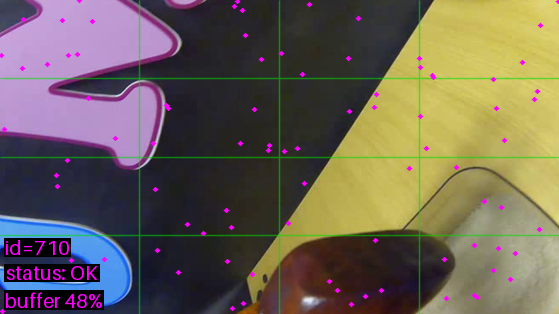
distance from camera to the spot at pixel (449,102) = 35.0 centimeters.
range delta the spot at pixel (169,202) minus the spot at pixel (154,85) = 10.0 centimeters.
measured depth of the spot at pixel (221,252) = 50.3 centimeters.
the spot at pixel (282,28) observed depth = 31.9 centimeters.
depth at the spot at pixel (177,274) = 46.8 centimeters.
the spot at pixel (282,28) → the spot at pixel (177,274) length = 51.9 centimeters.
